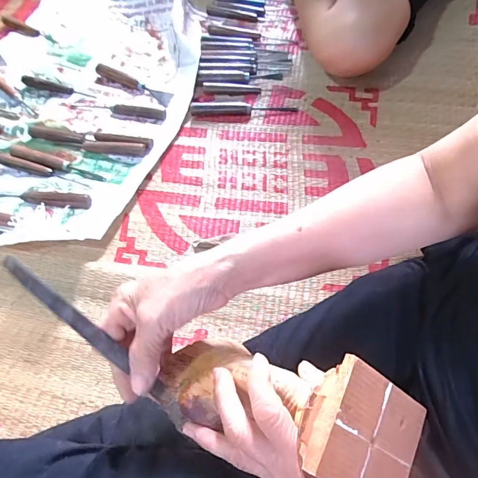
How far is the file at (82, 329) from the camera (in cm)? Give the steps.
Endpoints: (3, 261), (163, 392)
Actual size ≈ 16.1 cm
Size in the image = √((163 − 3)² + (392 − 261)²) = 207 px
Focal length ≈ 390 px
Distance from the camera = focal length × actual size / size in the image = 390 × 16.1 / 207 = 30.3 cm
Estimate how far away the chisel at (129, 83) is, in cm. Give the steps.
Endpoints: (95, 68), (169, 101)
Actual size ≈ 15.4 cm
Size in the image = √((169 − 95)² + (101 − 68)²) = 81 px
Distance from the camera = focal length × actual size / size in the image = 390 × 15.4 / 81 = 74.1 cm
